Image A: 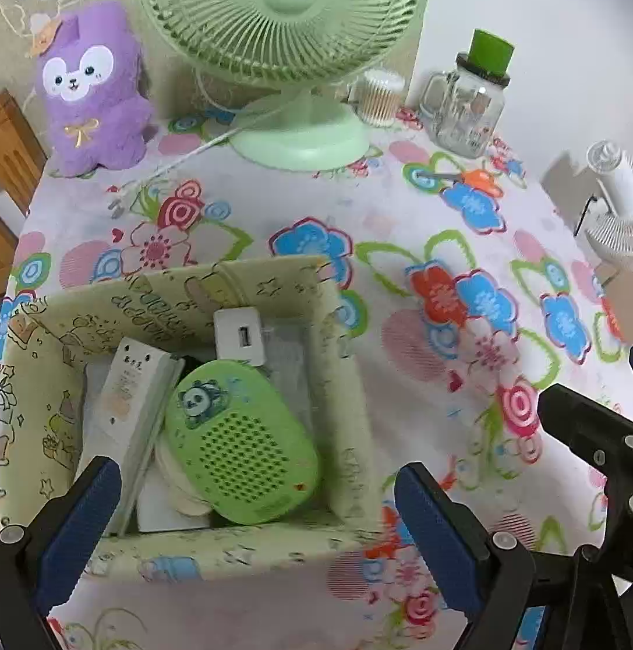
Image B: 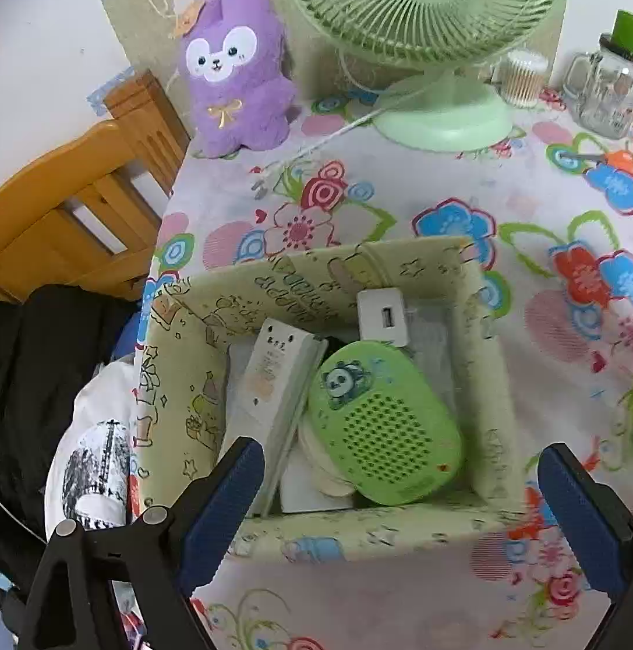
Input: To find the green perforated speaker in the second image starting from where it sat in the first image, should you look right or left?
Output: right
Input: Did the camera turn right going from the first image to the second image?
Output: no
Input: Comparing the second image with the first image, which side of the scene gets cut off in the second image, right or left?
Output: right
